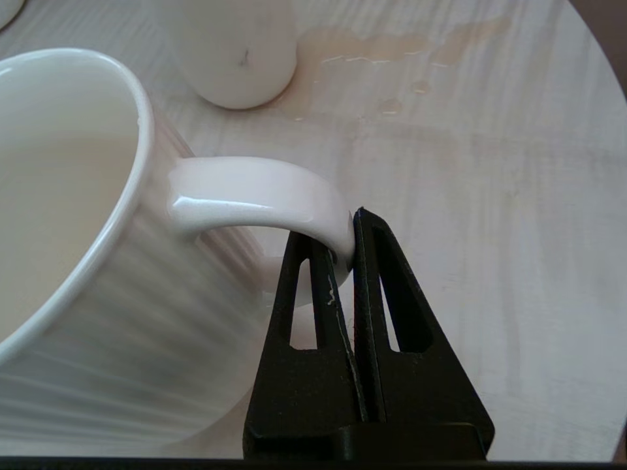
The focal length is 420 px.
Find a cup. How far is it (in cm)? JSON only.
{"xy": [231, 36], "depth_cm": 18.9}
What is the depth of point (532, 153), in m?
0.209
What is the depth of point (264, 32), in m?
0.201
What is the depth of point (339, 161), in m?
0.223
